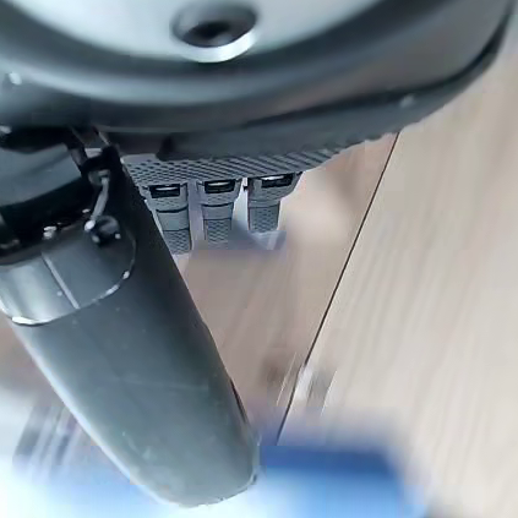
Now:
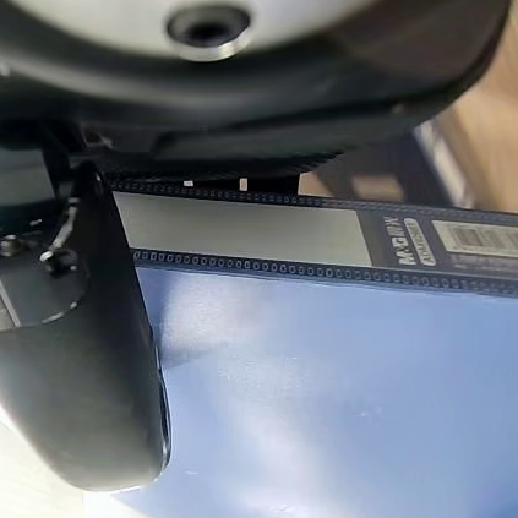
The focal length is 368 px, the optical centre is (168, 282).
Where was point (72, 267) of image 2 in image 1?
on the gripper
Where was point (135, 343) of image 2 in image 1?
on the gripper
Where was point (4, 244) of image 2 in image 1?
on the gripper
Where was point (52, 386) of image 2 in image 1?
moved
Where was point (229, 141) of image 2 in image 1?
on the gripper
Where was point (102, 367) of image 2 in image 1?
on the gripper
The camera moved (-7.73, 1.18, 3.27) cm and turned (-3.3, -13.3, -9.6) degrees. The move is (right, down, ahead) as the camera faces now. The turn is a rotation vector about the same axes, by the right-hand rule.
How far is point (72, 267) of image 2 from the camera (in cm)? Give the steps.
In image 1: it moves with the camera, so can't triangulate
Depth ≈ 5.8 cm
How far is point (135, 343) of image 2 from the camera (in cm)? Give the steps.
In image 1: it moves with the camera, so can't triangulate
Depth ≈ 7.3 cm
